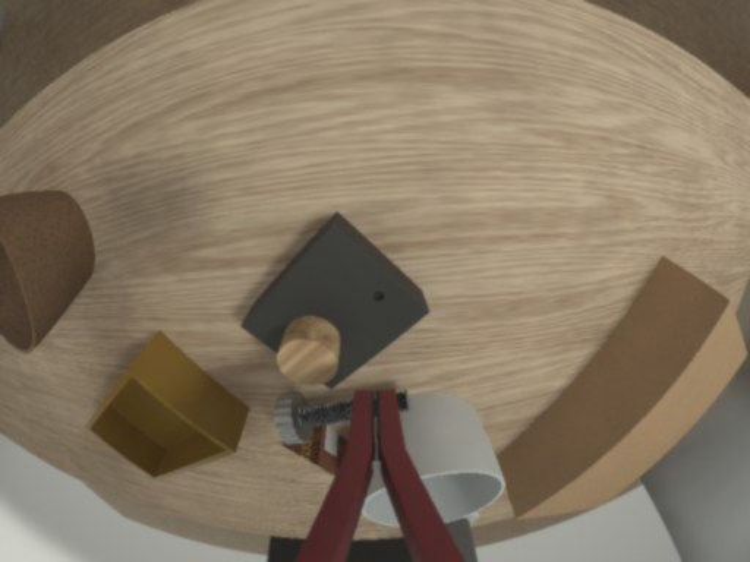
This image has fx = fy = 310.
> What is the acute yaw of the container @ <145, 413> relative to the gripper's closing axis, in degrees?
36
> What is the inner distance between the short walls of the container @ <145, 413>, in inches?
6.1
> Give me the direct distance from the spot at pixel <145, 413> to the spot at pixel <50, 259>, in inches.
7.4
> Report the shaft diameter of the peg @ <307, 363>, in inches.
1.2
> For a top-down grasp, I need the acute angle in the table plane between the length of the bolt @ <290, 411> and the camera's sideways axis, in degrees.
13
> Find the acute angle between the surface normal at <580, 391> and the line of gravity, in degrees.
90
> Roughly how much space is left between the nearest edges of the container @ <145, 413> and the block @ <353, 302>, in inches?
3.2
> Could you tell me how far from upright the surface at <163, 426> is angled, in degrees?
90
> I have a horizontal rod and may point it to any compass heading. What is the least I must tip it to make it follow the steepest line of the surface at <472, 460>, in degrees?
89
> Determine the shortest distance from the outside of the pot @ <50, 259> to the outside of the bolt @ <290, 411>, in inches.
6.4
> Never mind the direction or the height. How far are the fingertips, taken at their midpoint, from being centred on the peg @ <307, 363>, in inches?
1.3
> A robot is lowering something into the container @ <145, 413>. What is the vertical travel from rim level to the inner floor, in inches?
1.6
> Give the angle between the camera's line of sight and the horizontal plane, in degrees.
64
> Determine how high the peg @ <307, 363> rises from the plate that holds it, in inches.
0.8
